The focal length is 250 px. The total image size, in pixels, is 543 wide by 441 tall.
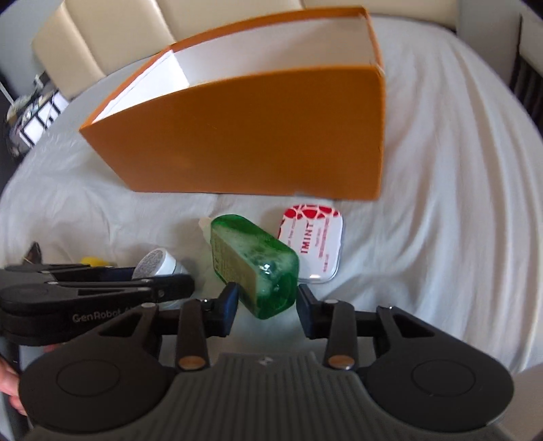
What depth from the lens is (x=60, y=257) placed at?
0.270 meters

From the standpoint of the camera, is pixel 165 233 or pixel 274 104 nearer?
pixel 274 104

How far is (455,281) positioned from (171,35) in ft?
3.295

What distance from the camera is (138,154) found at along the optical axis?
206mm

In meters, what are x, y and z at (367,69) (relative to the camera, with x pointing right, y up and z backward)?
(0.047, 0.075, -0.095)

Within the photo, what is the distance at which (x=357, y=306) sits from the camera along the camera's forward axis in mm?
155

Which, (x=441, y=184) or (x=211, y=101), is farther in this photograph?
(x=441, y=184)

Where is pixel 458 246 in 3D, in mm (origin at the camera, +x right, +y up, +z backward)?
(140, -12, -148)

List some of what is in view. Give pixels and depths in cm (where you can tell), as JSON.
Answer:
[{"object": "green spray bottle", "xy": [257, 261], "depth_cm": 12.8}, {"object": "red-and-white mint tin", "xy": [311, 243], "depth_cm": 16.7}, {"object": "beige headboard", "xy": [101, 37]}]

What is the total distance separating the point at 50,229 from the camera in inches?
12.54

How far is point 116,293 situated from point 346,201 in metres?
0.176

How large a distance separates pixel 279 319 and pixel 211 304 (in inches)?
3.23

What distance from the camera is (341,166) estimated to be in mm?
160

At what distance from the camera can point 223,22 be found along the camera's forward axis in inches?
23.33

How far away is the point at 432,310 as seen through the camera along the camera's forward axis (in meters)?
0.134

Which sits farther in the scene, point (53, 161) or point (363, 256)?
point (53, 161)

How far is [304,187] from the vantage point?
0.637 ft

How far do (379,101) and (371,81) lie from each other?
1.2cm
